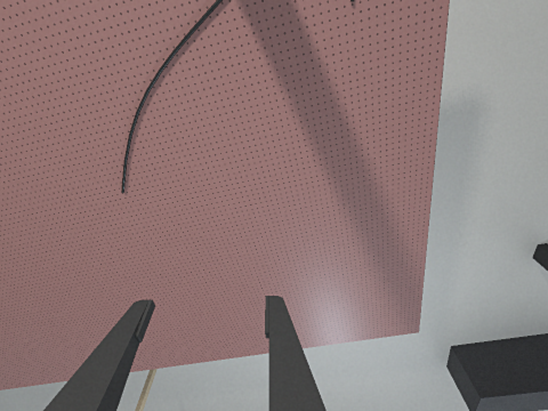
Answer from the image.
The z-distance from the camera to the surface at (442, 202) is 139.0 centimetres.
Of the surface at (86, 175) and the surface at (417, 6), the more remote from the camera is the surface at (86, 175).
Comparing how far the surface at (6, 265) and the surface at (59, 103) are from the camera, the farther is the surface at (6, 265).
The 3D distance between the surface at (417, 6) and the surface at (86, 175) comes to 45.6 centimetres.
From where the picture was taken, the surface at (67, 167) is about 37.2 centimetres away.
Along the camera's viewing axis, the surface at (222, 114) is 33.5 centimetres out.
